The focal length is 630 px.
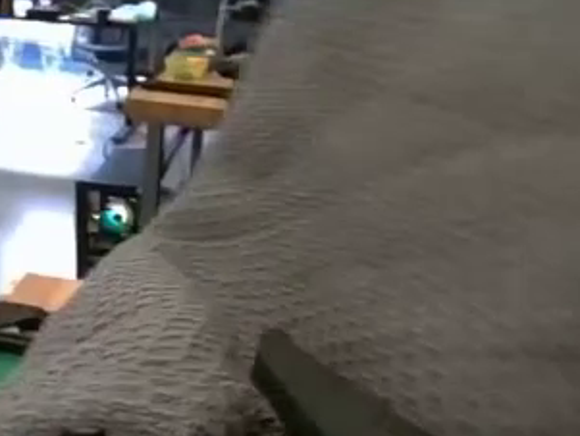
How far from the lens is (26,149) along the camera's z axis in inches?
148.82

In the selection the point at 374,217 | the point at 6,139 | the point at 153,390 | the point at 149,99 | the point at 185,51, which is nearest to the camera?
the point at 153,390

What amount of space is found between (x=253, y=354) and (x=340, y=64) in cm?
5.5

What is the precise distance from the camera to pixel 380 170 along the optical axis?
10.9 centimetres

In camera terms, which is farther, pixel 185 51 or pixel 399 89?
pixel 185 51

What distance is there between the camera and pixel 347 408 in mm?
76

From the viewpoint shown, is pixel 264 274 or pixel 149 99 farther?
pixel 149 99

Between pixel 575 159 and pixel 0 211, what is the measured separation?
3192 millimetres

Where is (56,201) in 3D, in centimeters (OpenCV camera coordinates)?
(-122.4, -9.1, 313.7)

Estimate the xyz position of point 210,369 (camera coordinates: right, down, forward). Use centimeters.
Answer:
(-1.1, 2.1, 8.7)

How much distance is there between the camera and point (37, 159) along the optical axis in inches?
144.14

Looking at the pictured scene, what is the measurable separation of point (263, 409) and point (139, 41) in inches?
175.81

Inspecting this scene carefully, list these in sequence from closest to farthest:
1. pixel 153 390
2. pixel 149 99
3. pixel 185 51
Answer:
pixel 153 390 → pixel 149 99 → pixel 185 51

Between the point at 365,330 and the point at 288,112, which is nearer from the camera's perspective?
the point at 365,330

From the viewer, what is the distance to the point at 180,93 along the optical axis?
1.988 m

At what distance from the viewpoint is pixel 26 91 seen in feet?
14.801

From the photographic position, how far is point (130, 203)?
7.119 ft

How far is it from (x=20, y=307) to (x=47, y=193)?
2699 millimetres

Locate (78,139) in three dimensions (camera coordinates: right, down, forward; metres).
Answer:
(-1.453, -0.542, 4.138)

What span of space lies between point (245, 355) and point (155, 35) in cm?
451.8

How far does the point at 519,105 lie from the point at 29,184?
3522 millimetres

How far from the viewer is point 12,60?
4.394 meters

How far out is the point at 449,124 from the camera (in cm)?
10.8
